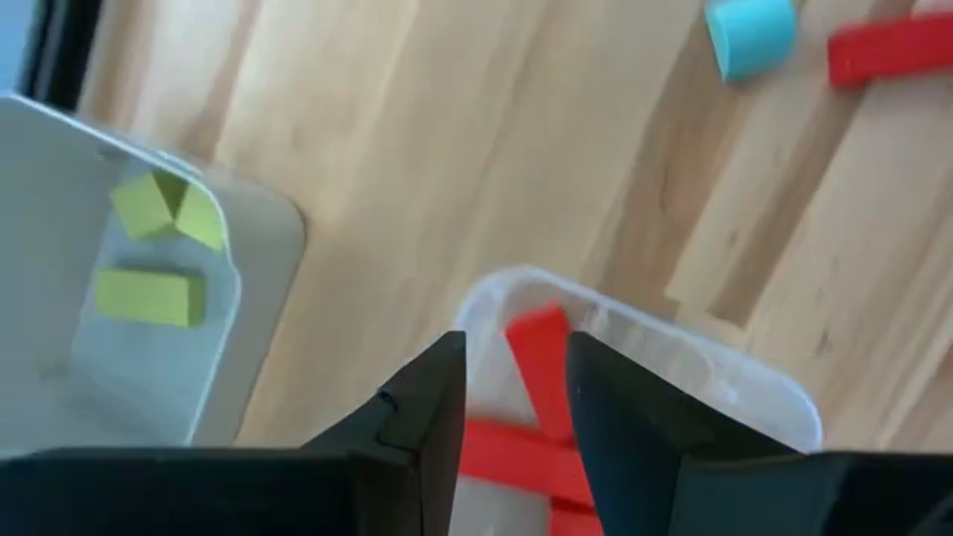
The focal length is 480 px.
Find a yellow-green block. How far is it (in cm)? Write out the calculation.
Pixel: (140, 297)
Edge pixels: (147, 322), (152, 272)
Span in pixels = √((152 - 147)² + (322 - 272)²) = 50 px
True span ≈ 3.1 cm
Distance from the camera = focal length · true span / span in pixels = 480 · 3.1 / 50 = 29.8 cm
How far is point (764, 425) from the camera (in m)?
0.25
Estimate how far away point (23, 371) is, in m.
0.29
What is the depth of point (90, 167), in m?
0.27
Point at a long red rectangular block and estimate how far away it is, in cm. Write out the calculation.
Pixel: (511, 456)
Edge pixels: (522, 489), (537, 432)
Span in pixels = √((537 - 522)² + (489 - 432)²) = 59 px
True span ≈ 3.1 cm
Distance from the camera = focal length · true span / span in pixels = 480 · 3.1 / 59 = 25.2 cm
